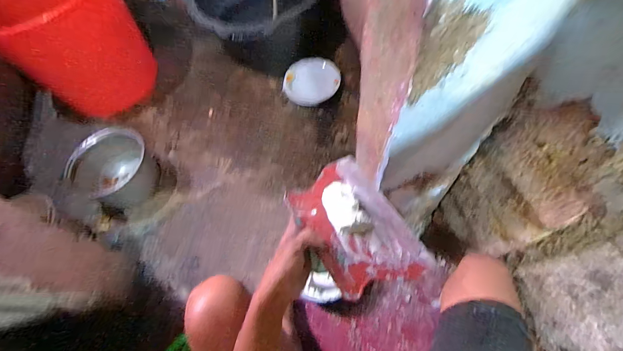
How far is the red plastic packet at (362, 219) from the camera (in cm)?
46.7
